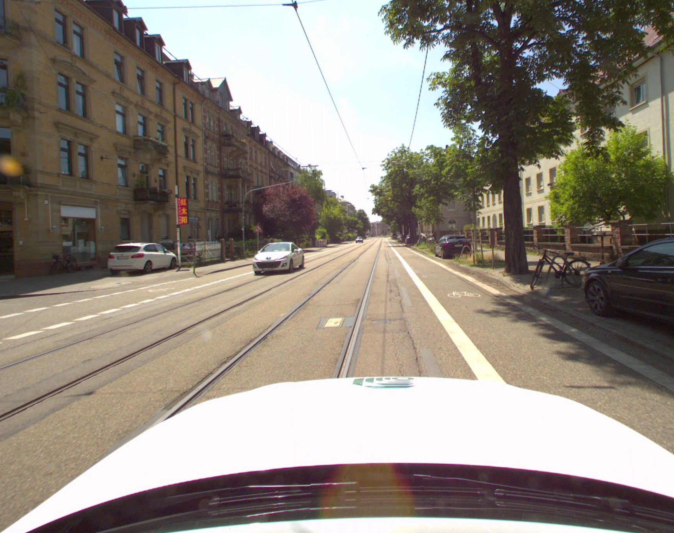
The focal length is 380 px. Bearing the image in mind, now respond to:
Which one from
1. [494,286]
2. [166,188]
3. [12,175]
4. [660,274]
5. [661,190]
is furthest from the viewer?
[166,188]

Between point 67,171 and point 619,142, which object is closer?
point 619,142

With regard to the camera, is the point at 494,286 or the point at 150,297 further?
the point at 150,297

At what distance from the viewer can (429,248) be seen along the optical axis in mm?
30366

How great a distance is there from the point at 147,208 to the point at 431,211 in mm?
22123

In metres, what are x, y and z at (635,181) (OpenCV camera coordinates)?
(13.88, -3.87, 15.76)

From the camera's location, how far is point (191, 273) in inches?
750

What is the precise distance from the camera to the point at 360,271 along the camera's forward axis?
49.9 feet

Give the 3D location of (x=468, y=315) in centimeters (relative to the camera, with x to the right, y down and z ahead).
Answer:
(238, 86, 665)

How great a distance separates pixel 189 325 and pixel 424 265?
12.1m

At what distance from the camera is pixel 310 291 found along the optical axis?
34.3 ft

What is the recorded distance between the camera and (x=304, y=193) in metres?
47.6

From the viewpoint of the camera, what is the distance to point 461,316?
6455 mm

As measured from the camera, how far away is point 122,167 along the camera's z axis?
2767 centimetres

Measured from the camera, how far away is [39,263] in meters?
20.8

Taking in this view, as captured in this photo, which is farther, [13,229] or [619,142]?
[13,229]

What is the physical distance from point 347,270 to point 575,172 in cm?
1273

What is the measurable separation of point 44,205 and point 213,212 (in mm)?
19676

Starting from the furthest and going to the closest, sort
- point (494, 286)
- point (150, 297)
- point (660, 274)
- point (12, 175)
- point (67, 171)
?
point (67, 171), point (12, 175), point (150, 297), point (494, 286), point (660, 274)

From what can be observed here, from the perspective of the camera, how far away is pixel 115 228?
86.9 ft

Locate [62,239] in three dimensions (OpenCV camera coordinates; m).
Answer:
(-14.75, -1.56, 22.29)

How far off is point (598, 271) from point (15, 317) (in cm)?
1159

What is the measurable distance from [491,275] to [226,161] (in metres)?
38.7
